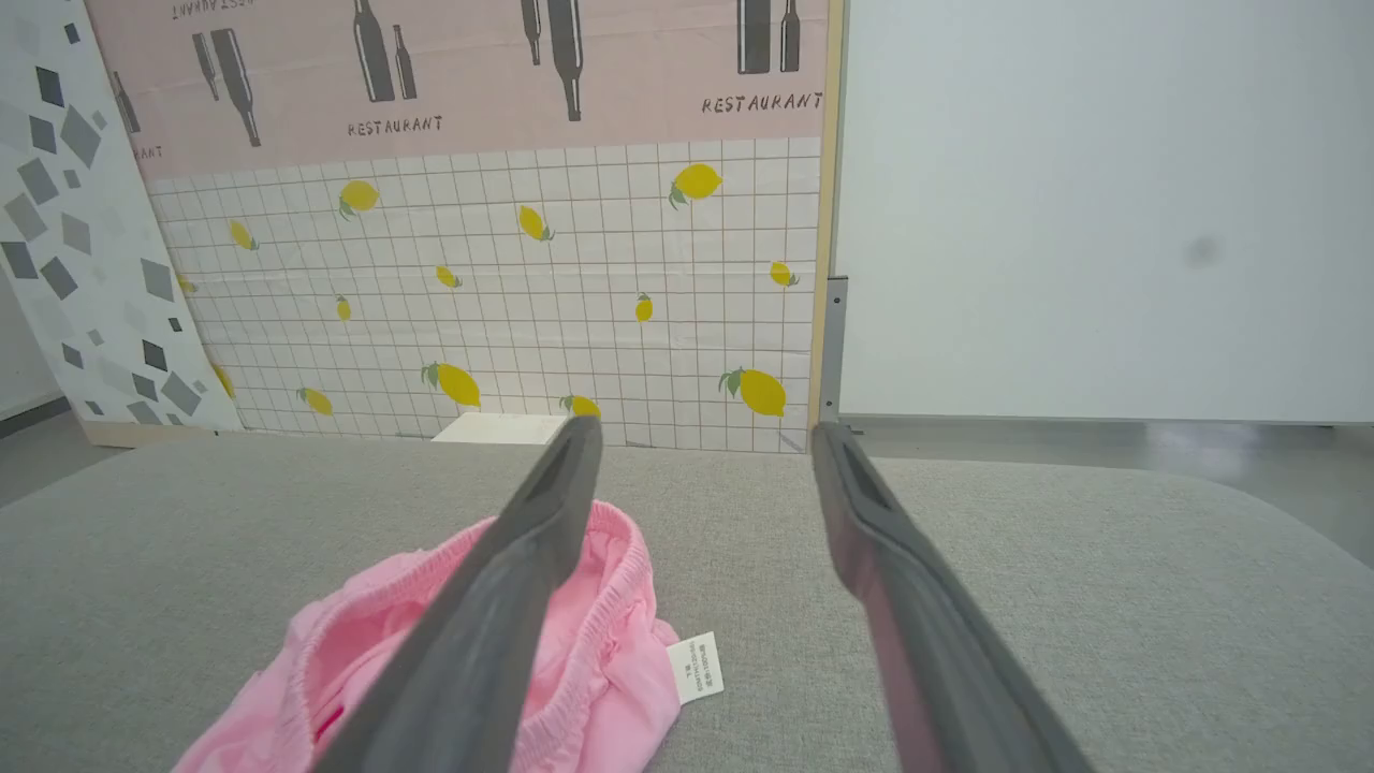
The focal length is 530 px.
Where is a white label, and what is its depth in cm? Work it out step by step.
Location: (693, 658)
Edge pixels: (689, 639), (704, 696)
Span in the image = √((704 − 689)² + (696 − 639)²) = 59 px
Real span ≈ 2.7 cm
Distance = focal length × real span ÷ span in the image = 530 × 2.7 ÷ 59 = 24.3 cm
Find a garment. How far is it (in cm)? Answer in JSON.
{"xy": [598, 715], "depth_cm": 20.9}
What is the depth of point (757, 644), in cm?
25.6
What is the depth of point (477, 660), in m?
0.063
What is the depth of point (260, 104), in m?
0.856
